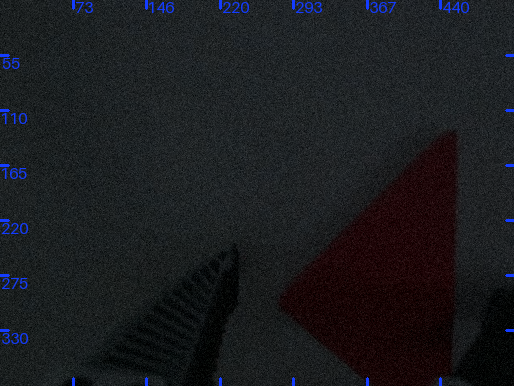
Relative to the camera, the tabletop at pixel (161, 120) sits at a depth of 4.5 inches.
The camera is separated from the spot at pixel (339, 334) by 4.8 inches.
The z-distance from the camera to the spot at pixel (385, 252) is 4.4 inches.
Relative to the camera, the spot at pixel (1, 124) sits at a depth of 4.8 inches.
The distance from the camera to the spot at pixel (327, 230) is 4.5 inches.
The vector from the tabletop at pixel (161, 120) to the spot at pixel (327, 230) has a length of 2.4 inches.
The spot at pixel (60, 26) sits 4.4 inches from the camera.
